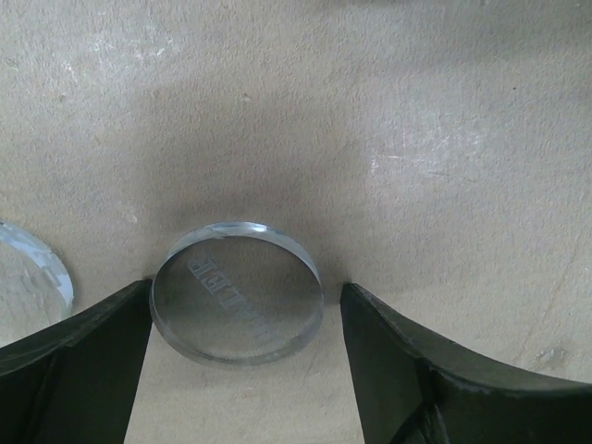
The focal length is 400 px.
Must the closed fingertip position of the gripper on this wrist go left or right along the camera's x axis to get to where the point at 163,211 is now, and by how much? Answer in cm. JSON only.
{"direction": "left", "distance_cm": 2.7}

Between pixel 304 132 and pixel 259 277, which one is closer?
pixel 304 132

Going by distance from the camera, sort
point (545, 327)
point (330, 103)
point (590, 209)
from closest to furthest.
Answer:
1. point (330, 103)
2. point (590, 209)
3. point (545, 327)

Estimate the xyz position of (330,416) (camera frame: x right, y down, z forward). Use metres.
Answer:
(0.016, 0.092, 0.188)

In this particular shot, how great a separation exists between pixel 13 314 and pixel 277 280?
103 millimetres

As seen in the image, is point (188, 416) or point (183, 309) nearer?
point (183, 309)

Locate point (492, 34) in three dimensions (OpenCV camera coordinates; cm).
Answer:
(5.4, -5.2, 11.4)

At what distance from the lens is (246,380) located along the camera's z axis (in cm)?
17.3

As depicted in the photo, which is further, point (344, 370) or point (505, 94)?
point (344, 370)

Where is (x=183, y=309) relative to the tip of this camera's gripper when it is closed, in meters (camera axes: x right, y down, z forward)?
(-0.025, 0.008, 0.003)

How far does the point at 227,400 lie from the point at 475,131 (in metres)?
0.149

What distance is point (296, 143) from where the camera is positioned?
0.410 ft

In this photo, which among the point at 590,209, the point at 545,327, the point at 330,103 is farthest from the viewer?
the point at 545,327

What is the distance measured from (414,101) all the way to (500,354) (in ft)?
0.389

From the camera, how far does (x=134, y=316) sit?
4.79 inches

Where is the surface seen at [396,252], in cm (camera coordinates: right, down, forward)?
(3.6, 1.1, 14.6)

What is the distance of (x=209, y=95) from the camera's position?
0.381 ft

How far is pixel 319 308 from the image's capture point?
15.5 cm

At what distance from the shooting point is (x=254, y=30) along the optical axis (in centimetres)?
10.9

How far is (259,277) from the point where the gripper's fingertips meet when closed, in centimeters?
0.7

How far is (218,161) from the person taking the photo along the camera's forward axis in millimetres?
126

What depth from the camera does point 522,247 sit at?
0.149m

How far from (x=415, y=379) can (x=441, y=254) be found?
0.079 meters

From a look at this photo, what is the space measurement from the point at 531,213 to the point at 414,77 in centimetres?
6.5

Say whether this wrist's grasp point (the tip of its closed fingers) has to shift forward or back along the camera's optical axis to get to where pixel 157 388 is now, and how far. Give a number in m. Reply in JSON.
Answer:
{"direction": "forward", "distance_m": 0.026}

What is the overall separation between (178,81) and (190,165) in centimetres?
2.6

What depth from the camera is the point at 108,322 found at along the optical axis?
0.329 feet
